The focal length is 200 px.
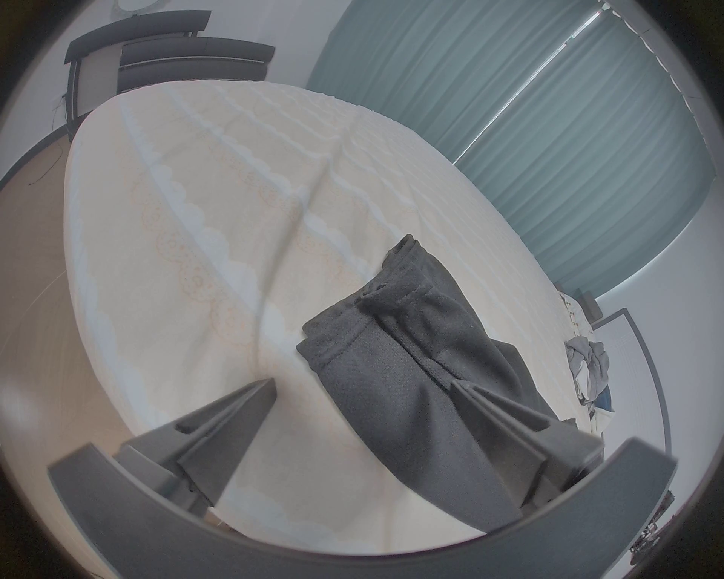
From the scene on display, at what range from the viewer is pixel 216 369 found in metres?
0.07

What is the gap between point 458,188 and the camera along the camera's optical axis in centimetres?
54.0

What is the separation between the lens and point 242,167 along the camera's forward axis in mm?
134

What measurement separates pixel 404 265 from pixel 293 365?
4.06 inches

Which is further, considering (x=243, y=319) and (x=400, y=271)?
(x=400, y=271)

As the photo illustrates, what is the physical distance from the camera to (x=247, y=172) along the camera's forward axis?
13.3cm

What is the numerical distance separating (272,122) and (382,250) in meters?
0.24

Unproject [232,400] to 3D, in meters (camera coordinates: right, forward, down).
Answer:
(-0.049, 0.060, 0.043)

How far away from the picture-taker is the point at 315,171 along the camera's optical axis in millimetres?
174

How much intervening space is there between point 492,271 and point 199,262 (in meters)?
0.39

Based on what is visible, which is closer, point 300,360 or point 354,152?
point 300,360

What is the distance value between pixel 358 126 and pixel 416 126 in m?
1.22

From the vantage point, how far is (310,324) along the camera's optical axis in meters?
0.10

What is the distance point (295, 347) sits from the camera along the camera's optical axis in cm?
9.4

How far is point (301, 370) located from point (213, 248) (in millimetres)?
83

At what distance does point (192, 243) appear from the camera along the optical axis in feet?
0.29

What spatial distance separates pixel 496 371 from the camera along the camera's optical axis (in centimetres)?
14.5

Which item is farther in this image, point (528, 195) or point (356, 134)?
point (528, 195)

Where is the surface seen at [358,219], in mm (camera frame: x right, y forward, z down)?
(-2, 174, -64)

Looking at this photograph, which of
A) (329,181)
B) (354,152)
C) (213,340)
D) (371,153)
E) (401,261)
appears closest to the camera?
(213,340)

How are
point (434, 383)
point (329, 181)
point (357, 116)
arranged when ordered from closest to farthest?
point (434, 383), point (329, 181), point (357, 116)

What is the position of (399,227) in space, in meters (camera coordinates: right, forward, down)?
(0.042, 0.205, -0.067)

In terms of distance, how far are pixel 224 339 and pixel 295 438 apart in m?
0.06
